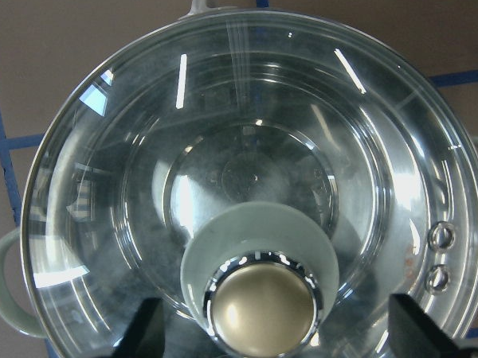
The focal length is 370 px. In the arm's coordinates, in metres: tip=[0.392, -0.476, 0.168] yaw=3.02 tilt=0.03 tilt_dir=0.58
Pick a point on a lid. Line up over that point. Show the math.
Lid: at (146, 187)
Going straight down, the gripper lands at: (273, 302)
Gap right in the image ≈ -0.086 m
Gap up in the image ≈ 0.033 m
Image right, in the arm's axes = (cos(yaw), sin(yaw)) = (cos(3.02), sin(3.02)) = (-0.993, 0.121)
Image up, in the arm's axes = (-sin(yaw), cos(yaw)) = (-0.121, -0.993)
Move = gap right × image right + gap up × image up = -0.086 × (-0.993, 0.121) + 0.033 × (-0.121, -0.993) = (0.081, -0.043) m
Target = tip + move = (0.392, -0.476) + (0.081, -0.043) = (0.473, -0.519) m
Distance to move = √(0.081² + (-0.043)²) = 0.092 m
Lined up before the move (within 0.02 m)? 0.092 ≥ 0.02, so no
